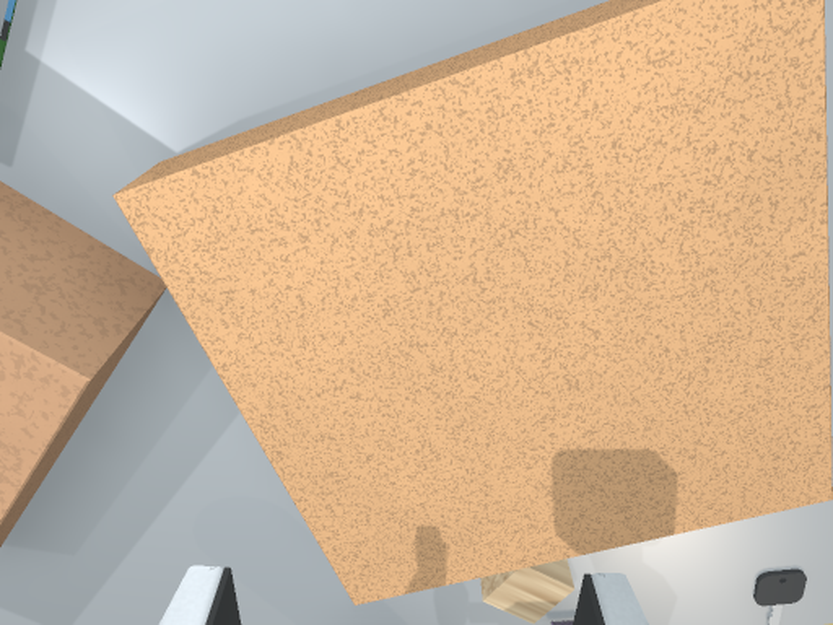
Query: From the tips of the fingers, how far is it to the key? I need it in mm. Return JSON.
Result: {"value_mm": 328}
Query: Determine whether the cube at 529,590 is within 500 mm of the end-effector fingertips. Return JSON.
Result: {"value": true}
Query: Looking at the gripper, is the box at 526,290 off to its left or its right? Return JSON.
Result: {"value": "right"}
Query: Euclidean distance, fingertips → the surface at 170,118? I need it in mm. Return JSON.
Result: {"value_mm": 191}
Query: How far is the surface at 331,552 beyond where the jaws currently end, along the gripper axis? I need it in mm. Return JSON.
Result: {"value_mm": 116}
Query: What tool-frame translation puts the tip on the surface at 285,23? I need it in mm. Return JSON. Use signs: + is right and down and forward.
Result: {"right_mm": -44, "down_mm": -89, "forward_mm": 158}
